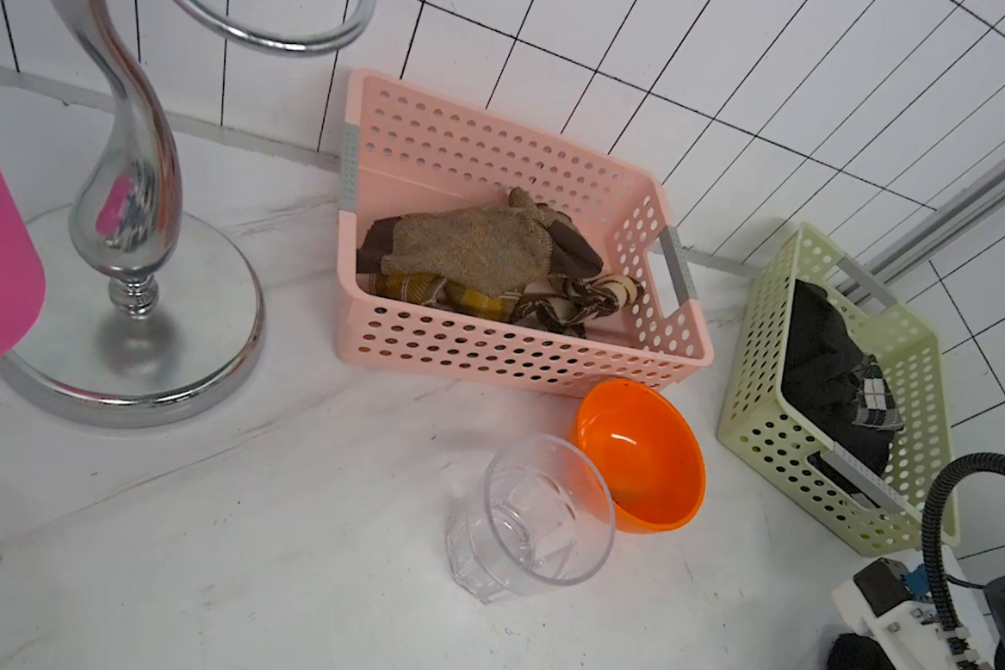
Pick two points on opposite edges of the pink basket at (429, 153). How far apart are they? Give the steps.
Actual size ≈ 22.2 cm
Edge pixels: (507, 384), (544, 131)
Apparent size = √((544 - 507)² + (384 - 131)²) = 256 px
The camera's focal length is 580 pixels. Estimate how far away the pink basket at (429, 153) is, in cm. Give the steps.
Distance from the camera = focal length · actual size / apparent size = 580 · 22.2 / 256 = 50.3 cm
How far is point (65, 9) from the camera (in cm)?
20.4
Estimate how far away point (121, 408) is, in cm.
31.8
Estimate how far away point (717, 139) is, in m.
0.581
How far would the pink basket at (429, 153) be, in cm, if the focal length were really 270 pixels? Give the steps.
Distance from the camera = focal length · actual size / apparent size = 270 · 22.2 / 256 = 23.4 cm
